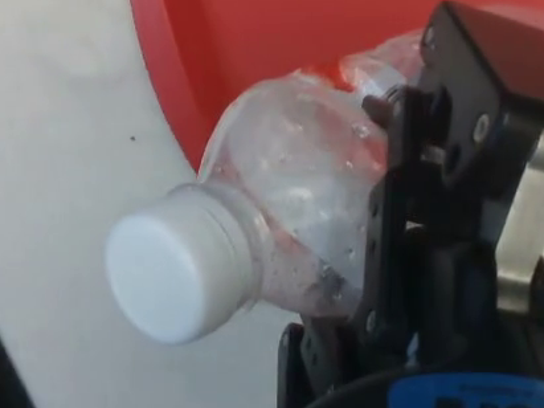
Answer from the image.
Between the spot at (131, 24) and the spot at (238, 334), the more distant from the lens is the spot at (238, 334).
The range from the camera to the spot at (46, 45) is five hundred eleven millimetres.
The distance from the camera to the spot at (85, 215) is five hundred fifty-five millimetres.
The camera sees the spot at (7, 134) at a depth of five hundred forty-three millimetres.
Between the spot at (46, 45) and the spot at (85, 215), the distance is one hundred fifteen millimetres.
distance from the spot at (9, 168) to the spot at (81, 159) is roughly fifty-four millimetres
